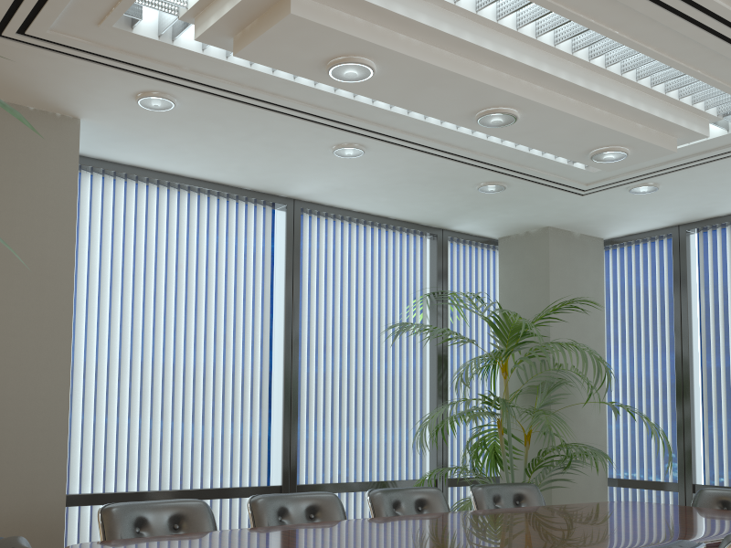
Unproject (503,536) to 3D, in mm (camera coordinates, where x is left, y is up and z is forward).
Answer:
(-641, -1220, 3680)

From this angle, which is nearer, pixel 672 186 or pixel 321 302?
pixel 672 186

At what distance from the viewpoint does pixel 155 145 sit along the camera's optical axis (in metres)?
5.26

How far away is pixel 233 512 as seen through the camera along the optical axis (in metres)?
5.85

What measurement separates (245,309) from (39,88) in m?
2.39

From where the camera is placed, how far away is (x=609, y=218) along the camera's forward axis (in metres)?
7.11

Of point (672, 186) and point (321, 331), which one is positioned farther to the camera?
point (321, 331)

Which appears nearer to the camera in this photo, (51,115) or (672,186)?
(51,115)

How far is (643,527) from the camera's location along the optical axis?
4109mm

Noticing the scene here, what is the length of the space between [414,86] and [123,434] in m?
3.14

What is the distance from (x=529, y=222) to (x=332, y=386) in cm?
228

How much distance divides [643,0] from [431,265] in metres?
4.07

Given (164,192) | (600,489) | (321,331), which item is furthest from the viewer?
(600,489)

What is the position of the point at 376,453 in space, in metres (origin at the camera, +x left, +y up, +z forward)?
(-0.09, -1.53, 6.78)

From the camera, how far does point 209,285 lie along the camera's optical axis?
6.01 m

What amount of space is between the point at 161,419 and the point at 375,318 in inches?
83.7

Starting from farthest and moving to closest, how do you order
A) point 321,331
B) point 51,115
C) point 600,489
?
point 600,489 > point 321,331 > point 51,115

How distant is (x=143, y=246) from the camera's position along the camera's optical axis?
575 cm

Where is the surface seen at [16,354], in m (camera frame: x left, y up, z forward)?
(1.93, -0.44, 4.36)

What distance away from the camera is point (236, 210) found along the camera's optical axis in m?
6.31

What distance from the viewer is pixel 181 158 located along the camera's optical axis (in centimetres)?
551

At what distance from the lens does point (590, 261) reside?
768cm

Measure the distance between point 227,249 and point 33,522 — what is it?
2.60m
